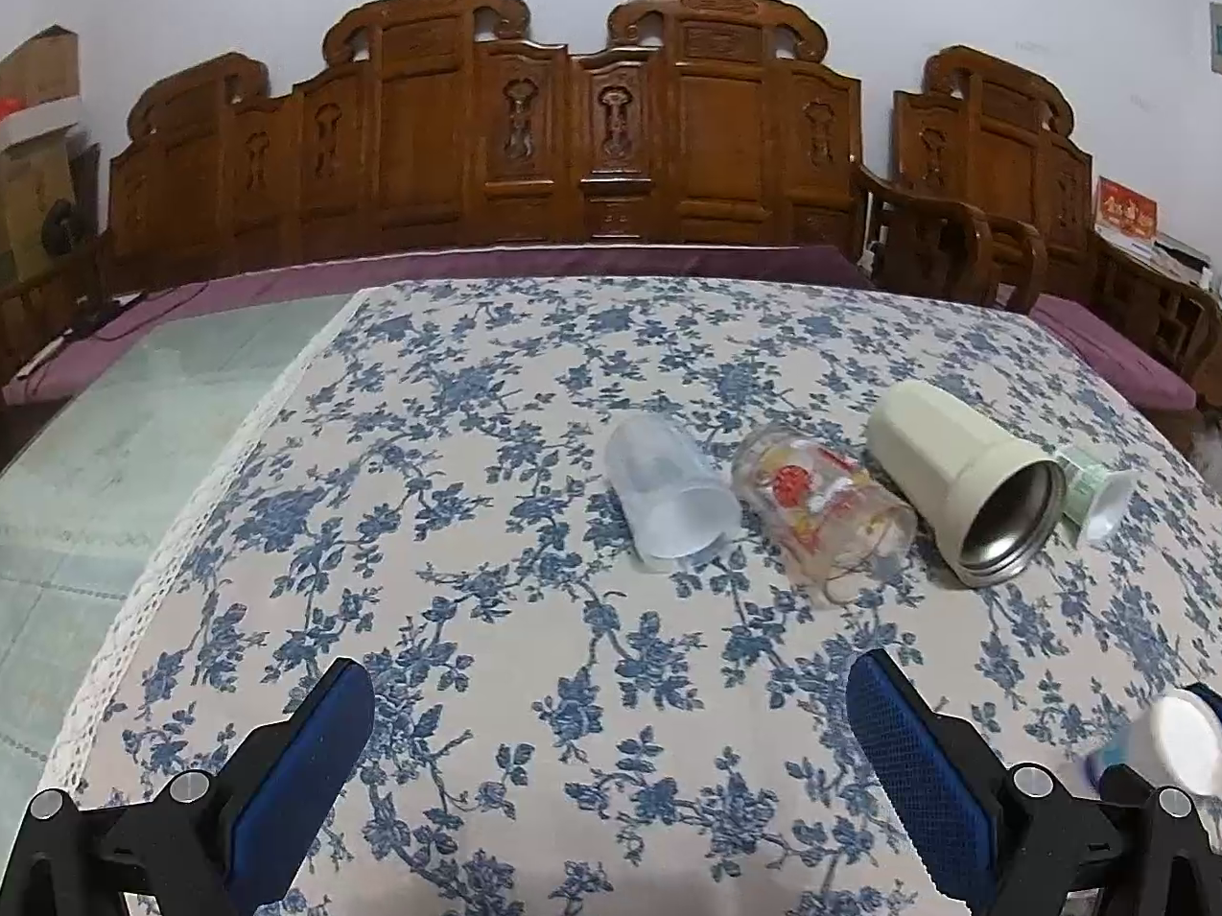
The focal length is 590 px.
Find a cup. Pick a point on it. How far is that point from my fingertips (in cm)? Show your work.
Where the fingertips would meet: at (610, 647), depth ≈ 13.1 cm
Cup: at (679, 505), depth ≈ 32.7 cm
Ahead = object depth − fingertip depth = 32.7 − 13.1 = 19.6 cm
Right of the fingertips ≈ 3.8 cm
Down from the fingertips ≈ -2.8 cm
Straight-line distance = √(ahead² + right² + down²) = √(19.6² + 3.8² + (-2.8)²) = 20.2 cm
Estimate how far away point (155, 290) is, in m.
1.26
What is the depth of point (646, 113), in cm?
115.8
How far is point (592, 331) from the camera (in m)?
0.58
